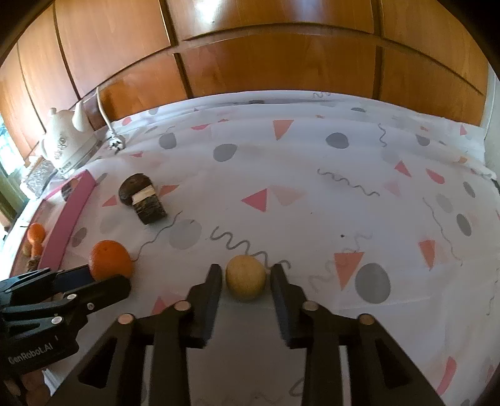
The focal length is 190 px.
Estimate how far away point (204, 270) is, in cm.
13.4
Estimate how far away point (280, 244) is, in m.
0.139
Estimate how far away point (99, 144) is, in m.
0.380
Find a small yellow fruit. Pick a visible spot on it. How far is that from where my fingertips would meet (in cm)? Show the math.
Where the fingertips would meet: pixel (246, 270), depth ≈ 12.9 cm
Small yellow fruit: pixel (246, 276), depth ≈ 10.4 cm
Ahead = object depth - fingertip depth = 10.4 - 12.9 = -2.5 cm
Right of the fingertips ≈ -0.1 cm
Down from the fingertips ≈ -0.4 cm
Total distance = sqrt(ahead^2 + right^2 + down^2) = sqrt((-2.5)^2 + (-0.1)^2 + (-0.4)^2) = 2.5 cm
